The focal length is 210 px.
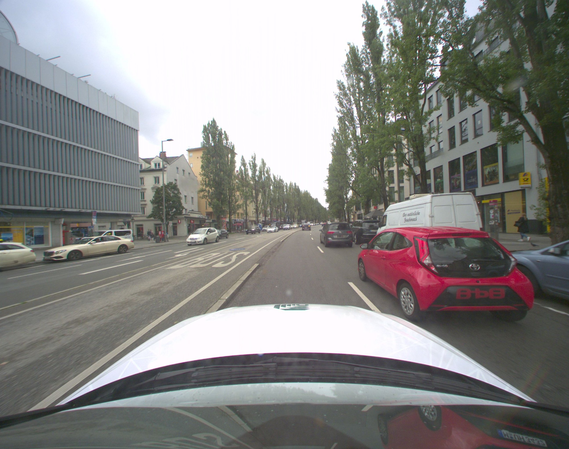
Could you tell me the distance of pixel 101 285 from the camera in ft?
17.9

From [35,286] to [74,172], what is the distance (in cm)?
2760

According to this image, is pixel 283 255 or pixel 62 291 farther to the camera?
pixel 283 255

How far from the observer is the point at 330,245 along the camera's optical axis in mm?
13112

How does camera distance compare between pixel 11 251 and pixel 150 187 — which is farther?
pixel 150 187

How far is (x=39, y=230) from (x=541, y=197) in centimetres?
4186

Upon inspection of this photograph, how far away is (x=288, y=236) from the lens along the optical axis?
24879 millimetres

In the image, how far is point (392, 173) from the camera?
3179 centimetres

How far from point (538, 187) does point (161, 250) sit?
21.8m

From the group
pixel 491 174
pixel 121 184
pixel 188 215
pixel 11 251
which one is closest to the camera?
pixel 11 251

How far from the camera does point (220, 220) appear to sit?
47.0 metres

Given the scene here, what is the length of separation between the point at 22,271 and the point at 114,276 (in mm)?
7517

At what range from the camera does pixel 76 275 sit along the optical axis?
7897 millimetres

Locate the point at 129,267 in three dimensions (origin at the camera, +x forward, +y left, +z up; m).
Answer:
(9.00, 6.70, -1.85)

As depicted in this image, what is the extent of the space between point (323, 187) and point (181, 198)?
31.1 m

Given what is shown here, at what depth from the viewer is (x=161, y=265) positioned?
8231 mm

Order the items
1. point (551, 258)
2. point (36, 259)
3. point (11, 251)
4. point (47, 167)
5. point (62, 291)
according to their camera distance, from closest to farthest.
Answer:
point (551, 258)
point (62, 291)
point (11, 251)
point (36, 259)
point (47, 167)

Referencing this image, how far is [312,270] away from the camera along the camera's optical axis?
7.09 meters

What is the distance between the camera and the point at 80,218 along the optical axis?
87.2ft

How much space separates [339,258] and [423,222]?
3456mm

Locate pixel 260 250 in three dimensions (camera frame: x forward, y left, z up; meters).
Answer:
(11.81, 1.53, -1.49)

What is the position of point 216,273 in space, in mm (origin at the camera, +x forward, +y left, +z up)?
(6534, 2208, -1523)
